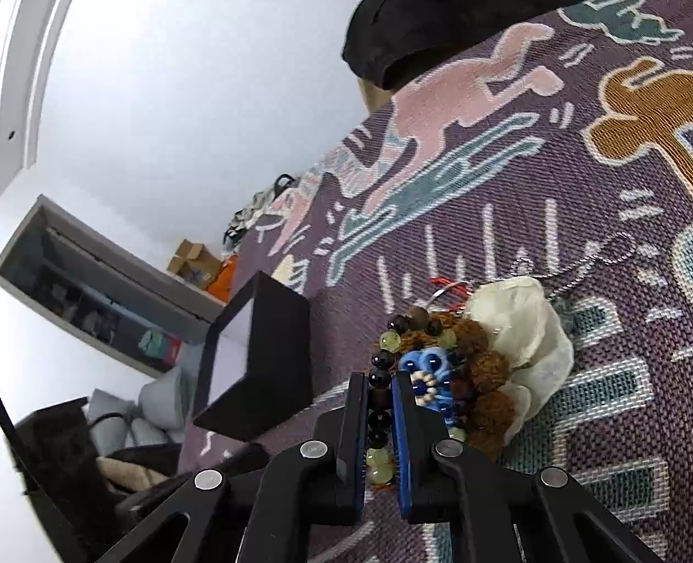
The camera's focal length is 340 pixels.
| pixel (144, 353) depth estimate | 324.9 cm |
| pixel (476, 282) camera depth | 18.9 cm |
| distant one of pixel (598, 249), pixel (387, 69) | pixel (387, 69) |
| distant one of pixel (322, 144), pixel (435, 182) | pixel (322, 144) |
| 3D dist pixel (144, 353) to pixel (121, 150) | 232.1 cm |
